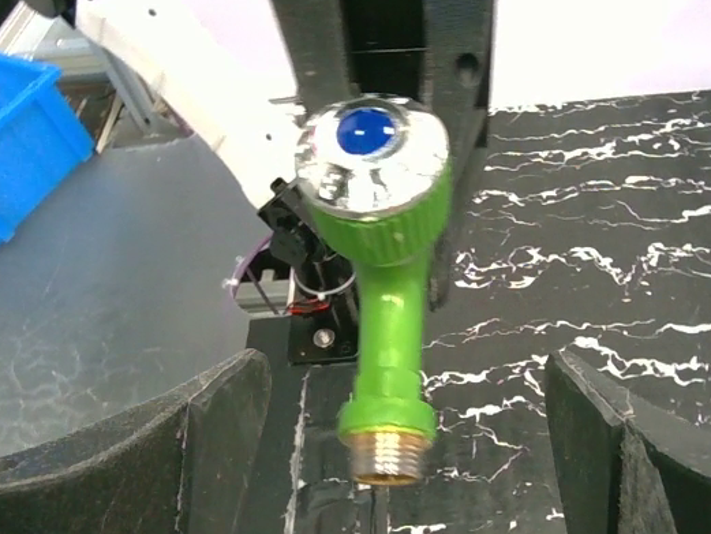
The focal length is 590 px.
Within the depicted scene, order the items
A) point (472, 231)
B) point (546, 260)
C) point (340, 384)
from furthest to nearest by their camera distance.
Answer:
1. point (472, 231)
2. point (546, 260)
3. point (340, 384)

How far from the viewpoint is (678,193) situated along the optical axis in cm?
60.6

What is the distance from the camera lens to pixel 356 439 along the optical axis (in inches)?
6.21

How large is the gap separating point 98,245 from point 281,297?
242 mm

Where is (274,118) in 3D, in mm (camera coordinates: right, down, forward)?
(-64, -121, 500)

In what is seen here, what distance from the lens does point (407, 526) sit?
44.9cm

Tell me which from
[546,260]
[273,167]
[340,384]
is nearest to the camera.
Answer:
[273,167]

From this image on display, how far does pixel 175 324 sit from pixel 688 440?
23.10 inches

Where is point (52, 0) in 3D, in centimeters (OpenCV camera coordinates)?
(-21.3, -18.9, 45.8)

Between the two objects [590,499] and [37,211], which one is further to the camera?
[37,211]

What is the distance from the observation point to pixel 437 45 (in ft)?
0.60

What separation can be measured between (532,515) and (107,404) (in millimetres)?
396

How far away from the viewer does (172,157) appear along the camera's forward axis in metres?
0.79

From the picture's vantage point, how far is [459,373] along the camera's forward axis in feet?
1.72

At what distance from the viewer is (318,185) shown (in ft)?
0.47

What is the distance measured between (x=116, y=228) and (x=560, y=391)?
68.2 cm

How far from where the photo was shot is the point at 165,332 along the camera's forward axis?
61.5 cm

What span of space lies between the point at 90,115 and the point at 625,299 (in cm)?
73.4

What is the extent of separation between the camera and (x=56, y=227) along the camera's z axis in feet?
2.44

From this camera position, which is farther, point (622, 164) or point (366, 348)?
point (622, 164)

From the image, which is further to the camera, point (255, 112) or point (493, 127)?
point (493, 127)

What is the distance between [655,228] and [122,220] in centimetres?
60.0

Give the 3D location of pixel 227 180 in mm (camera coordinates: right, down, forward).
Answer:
(-152, -103, 745)
